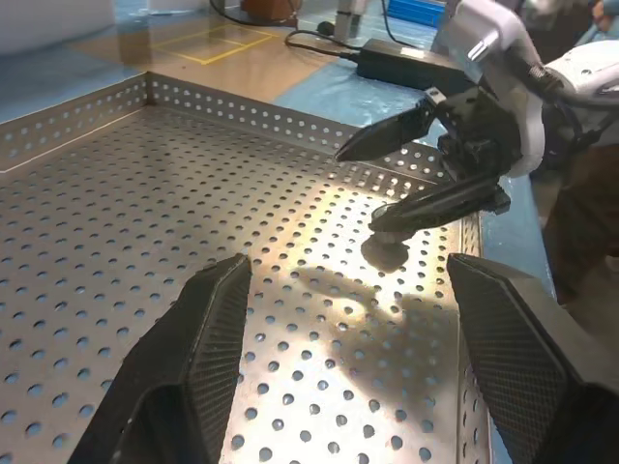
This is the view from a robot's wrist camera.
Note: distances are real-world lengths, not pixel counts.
The Euclidean distance from the spot at (496, 319) to the spot at (440, 141) measures 23 cm.
The Euclidean distance from the spot at (325, 25) to the spot at (237, 150) measures 65 cm.
The Euclidean distance from the spot at (283, 348) to the spot at (480, 108) measures 19 cm.
Between the spot at (480, 108) and the spot at (237, 150), the one lying at greater depth is the spot at (237, 150).
The distance from the camera to the spot at (440, 141) comes out to 29 cm.
Looking through the camera, the spot at (325, 25) is about 89 cm away.
The depth of the spot at (140, 140) is 39 cm.
Of the pair the spot at (496, 319) and the spot at (283, 348), the one farther out is the spot at (283, 348).
